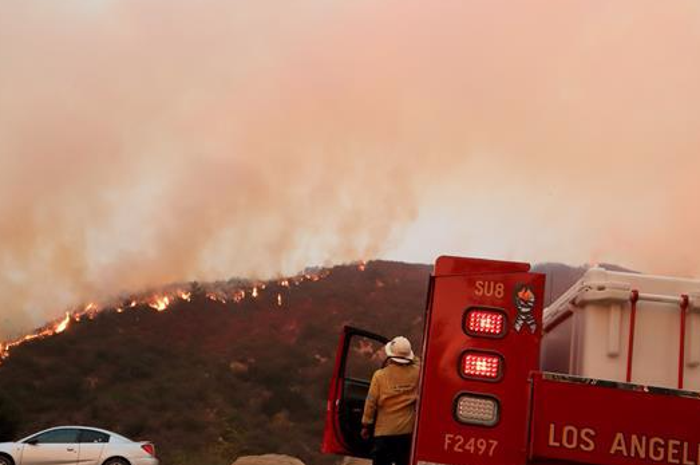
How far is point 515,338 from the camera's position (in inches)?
153

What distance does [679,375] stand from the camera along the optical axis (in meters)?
4.01

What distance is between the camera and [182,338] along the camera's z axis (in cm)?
5974

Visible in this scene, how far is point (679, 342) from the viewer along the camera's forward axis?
4.06 m

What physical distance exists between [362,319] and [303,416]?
22.8m

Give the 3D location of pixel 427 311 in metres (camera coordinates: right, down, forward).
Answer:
(0.41, 0.42, 4.30)

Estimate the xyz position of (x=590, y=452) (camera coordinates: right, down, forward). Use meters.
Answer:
(1.10, 1.00, 3.63)

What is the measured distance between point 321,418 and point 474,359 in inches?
1528

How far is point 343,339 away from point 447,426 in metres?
3.04

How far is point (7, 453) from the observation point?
1662cm

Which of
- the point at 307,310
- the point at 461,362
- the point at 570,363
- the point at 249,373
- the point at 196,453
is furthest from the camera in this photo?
the point at 307,310

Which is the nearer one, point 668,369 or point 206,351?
point 668,369

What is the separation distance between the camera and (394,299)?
72.6 meters

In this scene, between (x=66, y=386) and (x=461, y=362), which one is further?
(x=66, y=386)

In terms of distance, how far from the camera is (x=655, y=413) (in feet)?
11.9

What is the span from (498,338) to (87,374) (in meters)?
47.3

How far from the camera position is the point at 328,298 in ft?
236

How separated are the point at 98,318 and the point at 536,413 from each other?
6001cm

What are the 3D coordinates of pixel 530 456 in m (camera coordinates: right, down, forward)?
(0.83, 1.03, 3.66)

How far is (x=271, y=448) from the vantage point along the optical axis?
1382 inches

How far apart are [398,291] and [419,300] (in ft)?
11.3

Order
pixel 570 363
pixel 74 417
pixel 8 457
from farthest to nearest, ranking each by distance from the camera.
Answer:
1. pixel 74 417
2. pixel 8 457
3. pixel 570 363

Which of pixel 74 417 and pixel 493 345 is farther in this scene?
pixel 74 417
